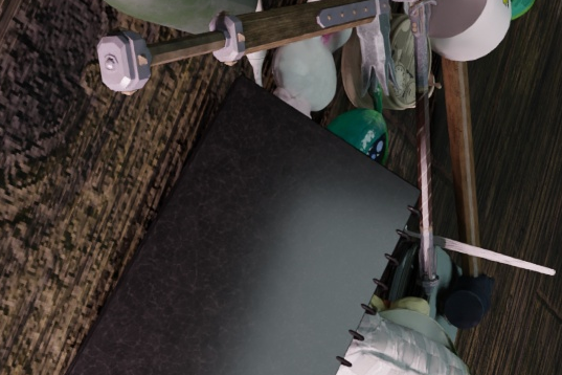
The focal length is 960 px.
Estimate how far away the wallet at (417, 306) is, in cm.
100.1
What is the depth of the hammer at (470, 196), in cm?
99.7
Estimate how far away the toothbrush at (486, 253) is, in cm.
89.1
